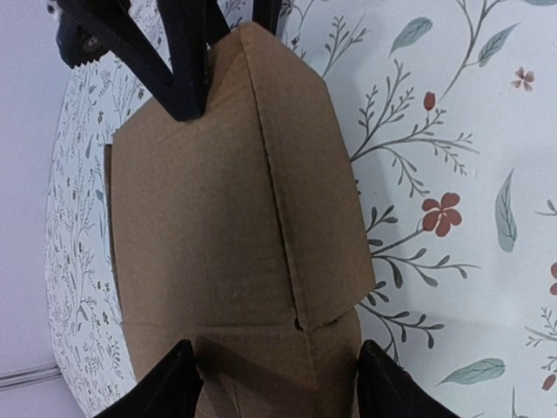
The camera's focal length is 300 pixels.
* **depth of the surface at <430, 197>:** 4.4in
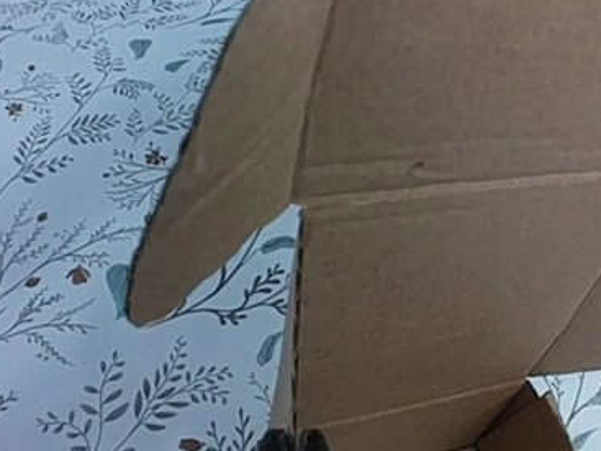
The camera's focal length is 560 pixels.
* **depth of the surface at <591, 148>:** 3.9in
